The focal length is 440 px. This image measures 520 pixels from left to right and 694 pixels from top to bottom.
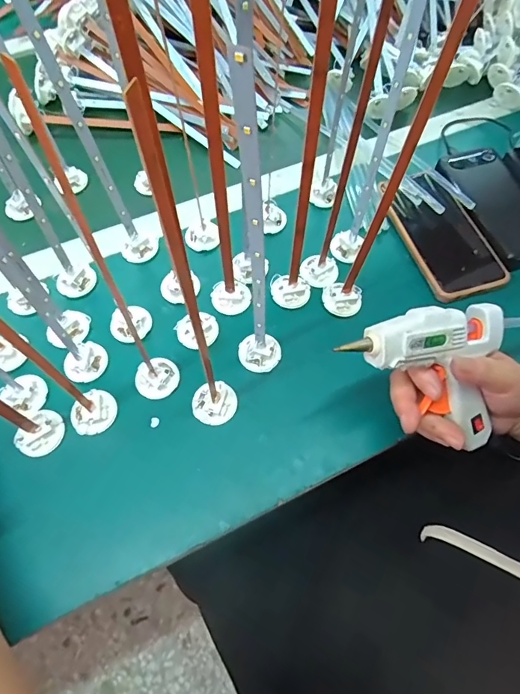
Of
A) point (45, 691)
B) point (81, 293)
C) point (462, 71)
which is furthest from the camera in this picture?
point (45, 691)

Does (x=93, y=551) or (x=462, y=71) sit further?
(x=462, y=71)

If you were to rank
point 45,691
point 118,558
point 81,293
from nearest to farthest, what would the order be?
point 118,558 → point 81,293 → point 45,691

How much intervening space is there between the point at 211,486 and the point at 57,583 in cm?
12.9

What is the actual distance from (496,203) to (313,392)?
0.29 metres

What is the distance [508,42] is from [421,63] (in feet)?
0.34

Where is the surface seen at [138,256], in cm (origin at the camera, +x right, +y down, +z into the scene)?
(-12.8, -9.6, 45.7)

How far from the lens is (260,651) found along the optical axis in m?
0.49

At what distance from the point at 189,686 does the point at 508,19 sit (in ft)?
4.00

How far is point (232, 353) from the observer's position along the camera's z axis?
1.369 ft

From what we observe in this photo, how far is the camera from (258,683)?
1.571ft

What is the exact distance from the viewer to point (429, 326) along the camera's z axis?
11.89 inches

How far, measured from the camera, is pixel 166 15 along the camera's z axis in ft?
1.78

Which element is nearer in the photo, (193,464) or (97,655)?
(193,464)

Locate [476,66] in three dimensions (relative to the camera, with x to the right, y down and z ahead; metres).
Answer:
(0.292, -0.378, 0.573)

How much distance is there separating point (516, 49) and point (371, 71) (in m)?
0.44

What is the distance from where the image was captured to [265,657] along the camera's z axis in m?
0.49

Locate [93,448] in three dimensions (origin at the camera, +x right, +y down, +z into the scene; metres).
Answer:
(-0.142, 0.086, 0.379)

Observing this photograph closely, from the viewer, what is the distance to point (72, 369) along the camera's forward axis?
0.40m

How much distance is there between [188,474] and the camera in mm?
372

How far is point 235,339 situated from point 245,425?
0.08m

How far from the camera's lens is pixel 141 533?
0.36 meters

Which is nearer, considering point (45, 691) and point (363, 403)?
point (363, 403)
